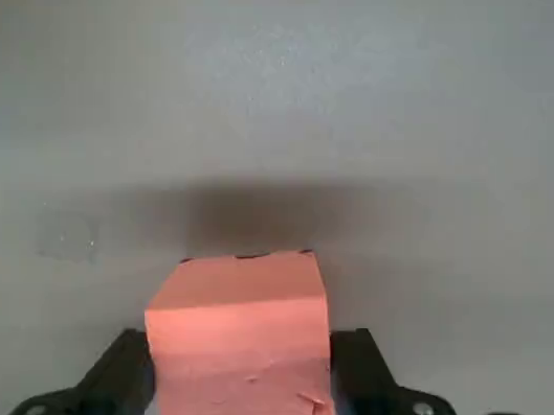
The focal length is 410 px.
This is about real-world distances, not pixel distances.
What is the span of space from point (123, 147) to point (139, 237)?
4.3 cm

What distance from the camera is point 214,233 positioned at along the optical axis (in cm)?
19.1

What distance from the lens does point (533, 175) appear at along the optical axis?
18.4 centimetres

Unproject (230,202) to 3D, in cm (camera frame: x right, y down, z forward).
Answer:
(-2.1, -0.2, 18.8)

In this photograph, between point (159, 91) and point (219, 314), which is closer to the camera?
point (219, 314)

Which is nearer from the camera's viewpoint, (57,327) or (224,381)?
(224,381)

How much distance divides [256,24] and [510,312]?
17.9 centimetres

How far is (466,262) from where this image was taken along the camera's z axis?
19.1cm

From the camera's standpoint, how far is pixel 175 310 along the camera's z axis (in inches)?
4.94

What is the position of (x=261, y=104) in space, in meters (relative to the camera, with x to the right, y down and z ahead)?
(-0.007, -0.046, 0.181)

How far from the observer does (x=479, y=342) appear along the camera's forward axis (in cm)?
19.7

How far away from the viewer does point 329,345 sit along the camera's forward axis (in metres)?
0.128

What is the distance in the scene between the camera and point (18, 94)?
18.2cm

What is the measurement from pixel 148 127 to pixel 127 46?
0.118ft

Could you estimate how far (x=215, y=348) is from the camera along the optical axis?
0.127 meters

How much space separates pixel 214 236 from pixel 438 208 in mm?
105

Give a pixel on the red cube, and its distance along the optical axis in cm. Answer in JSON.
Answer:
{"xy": [238, 353], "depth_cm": 12.7}

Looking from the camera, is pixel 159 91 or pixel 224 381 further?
pixel 159 91
